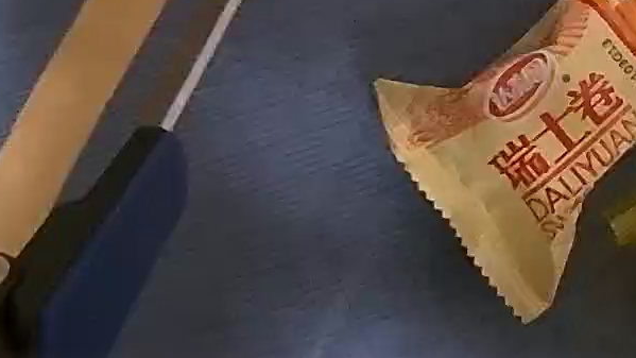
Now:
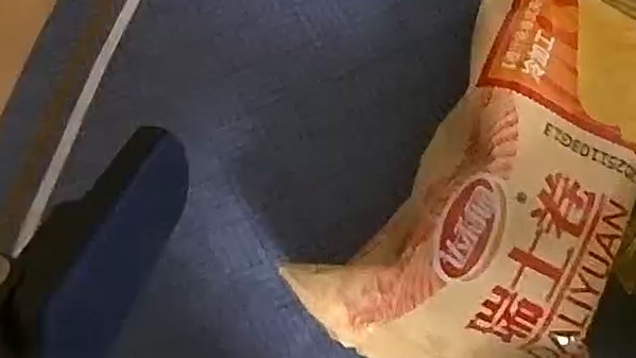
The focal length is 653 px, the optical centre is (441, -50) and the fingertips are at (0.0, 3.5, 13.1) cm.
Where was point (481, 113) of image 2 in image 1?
[561, 17]
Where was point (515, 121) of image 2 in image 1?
[584, 27]
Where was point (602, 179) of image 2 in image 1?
[634, 95]
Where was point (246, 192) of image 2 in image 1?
[355, 98]
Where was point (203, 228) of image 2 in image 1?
[313, 128]
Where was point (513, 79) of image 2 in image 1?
[594, 0]
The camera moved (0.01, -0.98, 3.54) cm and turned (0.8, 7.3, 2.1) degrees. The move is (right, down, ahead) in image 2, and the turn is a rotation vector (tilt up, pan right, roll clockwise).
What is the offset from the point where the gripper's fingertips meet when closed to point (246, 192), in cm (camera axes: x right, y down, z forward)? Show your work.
Match in image 1: (355, 98)
Lens distortion: too large to triangulate
Depth ≈ 13.4 cm
Right of the camera ≈ -4.3 cm
Down from the camera ≈ 5.4 cm
From the fingertips = (right, down, depth) − fingertips = (-4.3, 5.4, 13.4) − (0.0, 3.5, 13.1) = (-4.3, 1.9, 0.3) cm
Would closing now pinch that exact spot? no
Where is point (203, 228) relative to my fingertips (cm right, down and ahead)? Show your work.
Match in image 1: (313, 128)
Lens distortion: too large to triangulate
Depth ≈ 12.8 cm
Right of the camera ≈ -5.3 cm
Down from the camera ≈ 6.1 cm
From the fingertips = (right, down, depth) − fingertips = (-5.3, 6.1, 12.8) − (0.0, 3.5, 13.1) = (-5.3, 2.6, -0.3) cm
Would closing now pinch that exact spot? no
